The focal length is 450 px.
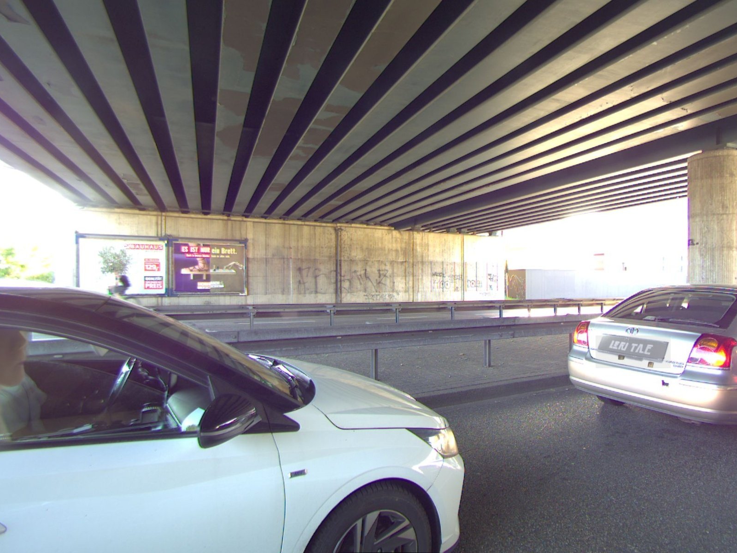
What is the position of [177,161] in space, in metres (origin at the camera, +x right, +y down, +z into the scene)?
(-6.23, -3.59, 15.13)

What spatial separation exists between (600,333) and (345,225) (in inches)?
947

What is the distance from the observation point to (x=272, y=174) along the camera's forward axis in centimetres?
1690

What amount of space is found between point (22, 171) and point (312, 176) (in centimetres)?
1001

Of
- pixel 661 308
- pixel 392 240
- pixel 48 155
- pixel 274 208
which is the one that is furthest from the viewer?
pixel 392 240

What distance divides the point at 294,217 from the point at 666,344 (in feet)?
79.3

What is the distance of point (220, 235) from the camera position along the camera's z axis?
2450cm

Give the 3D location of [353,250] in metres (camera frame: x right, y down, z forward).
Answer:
(-0.95, -1.58, 28.22)

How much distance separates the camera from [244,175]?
16934mm

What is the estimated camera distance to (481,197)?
76.9 feet

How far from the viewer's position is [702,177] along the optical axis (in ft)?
38.9

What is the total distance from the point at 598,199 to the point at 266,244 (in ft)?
57.9

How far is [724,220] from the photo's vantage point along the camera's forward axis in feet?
38.4

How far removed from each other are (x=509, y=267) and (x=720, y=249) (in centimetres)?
2602

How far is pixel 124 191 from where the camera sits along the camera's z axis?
75.5 feet

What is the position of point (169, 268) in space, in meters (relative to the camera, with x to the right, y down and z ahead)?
(-10.00, -0.37, 23.43)

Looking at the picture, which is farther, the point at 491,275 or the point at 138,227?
the point at 491,275

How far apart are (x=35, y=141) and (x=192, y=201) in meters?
9.48

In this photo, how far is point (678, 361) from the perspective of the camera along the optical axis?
3943 millimetres

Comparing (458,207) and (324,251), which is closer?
(458,207)

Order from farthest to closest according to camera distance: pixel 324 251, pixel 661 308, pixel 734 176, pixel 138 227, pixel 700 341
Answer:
pixel 324 251 > pixel 138 227 > pixel 734 176 > pixel 661 308 > pixel 700 341

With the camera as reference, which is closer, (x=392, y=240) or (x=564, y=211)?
(x=564, y=211)

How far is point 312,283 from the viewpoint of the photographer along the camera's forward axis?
27008mm
